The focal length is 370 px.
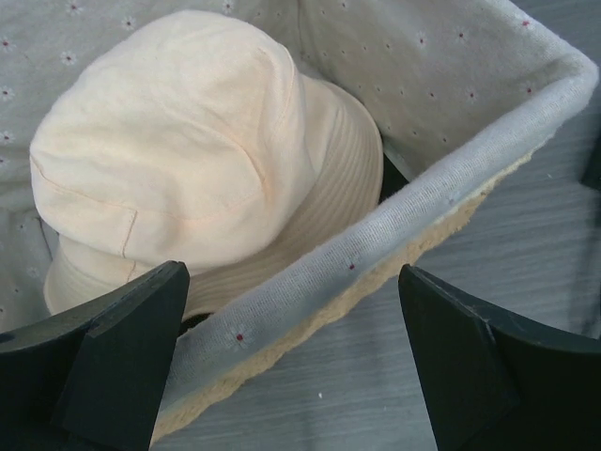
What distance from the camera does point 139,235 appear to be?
0.663ft

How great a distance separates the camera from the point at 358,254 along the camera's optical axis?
128mm

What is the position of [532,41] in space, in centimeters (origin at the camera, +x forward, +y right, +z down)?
(15.6, 9.9, -7.9)

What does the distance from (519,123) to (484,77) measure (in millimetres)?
58

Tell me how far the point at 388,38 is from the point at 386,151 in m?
0.106

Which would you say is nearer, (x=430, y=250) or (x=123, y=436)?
(x=123, y=436)

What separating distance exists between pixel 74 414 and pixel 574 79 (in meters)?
0.194

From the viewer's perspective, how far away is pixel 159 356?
4.70 inches

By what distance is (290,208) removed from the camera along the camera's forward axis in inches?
8.33

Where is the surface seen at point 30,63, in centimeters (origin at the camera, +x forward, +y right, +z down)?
(22.3, -16.6, -10.0)

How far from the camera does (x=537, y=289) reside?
292mm

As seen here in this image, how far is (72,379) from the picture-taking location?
0.243 feet

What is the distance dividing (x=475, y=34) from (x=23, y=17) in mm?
242

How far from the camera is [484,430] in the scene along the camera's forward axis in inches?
3.33

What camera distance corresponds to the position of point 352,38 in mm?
260

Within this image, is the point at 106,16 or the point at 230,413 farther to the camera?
the point at 230,413

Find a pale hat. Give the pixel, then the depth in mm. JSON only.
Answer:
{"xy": [188, 141], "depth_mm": 204}

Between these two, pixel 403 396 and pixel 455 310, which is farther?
pixel 403 396
